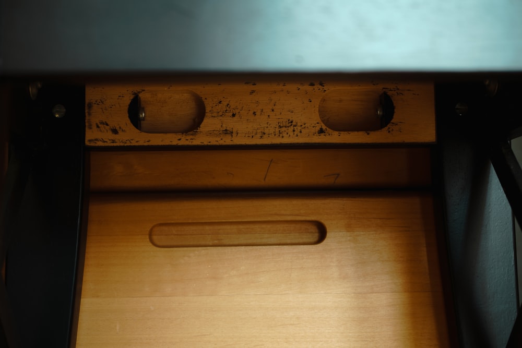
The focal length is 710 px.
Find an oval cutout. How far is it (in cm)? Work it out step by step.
Position in the image: (238, 234)
Endpoints: (149, 236), (325, 231)
Size in pixels = √((325 − 149)² + (236 − 231)²) = 176 px
Actual size ≈ 17.7 cm
Distance from the camera = focal length × actual size ÷ size in pixels = 710 × 17.7 ÷ 176 = 71.4 cm
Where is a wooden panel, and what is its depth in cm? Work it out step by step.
Position in the image: (260, 112)
Endpoints: (88, 115), (432, 110)
Size in pixels = √((432 − 88)² + (115 − 110)²) = 344 px
Actual size ≈ 33.6 cm
Distance from the camera = focal length × actual size ÷ size in pixels = 710 × 33.6 ÷ 344 = 69.3 cm
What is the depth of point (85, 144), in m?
0.685
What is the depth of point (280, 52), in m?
0.430
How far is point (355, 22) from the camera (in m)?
0.434
